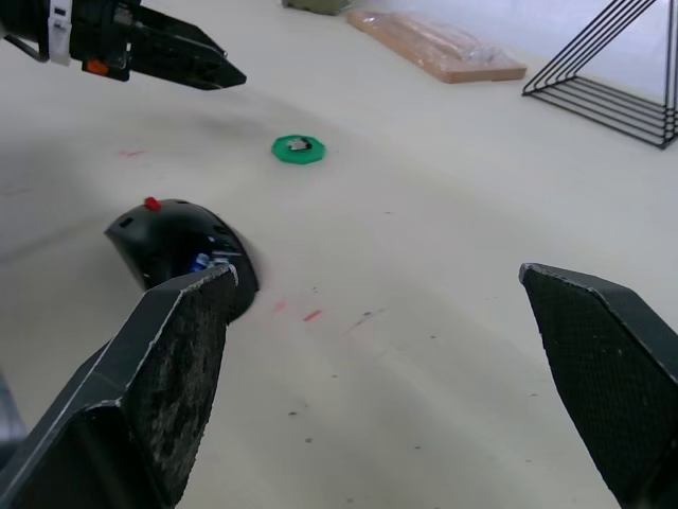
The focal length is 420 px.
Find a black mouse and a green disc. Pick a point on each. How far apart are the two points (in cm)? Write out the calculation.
Black mouse: at (165, 239), depth ≈ 23.2 cm
Green disc: at (298, 148), depth ≈ 36.0 cm
Offset in the image plane ≈ 10.2 cm
Depth offset = 36.0 − 23.2 = 12.8 cm
Total distance = √(offset in the image plane² + depth offset²) = √(10.2² + 12.8²) = 16.4 cm
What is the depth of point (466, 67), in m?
0.545
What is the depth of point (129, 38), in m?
0.278
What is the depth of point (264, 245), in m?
0.271
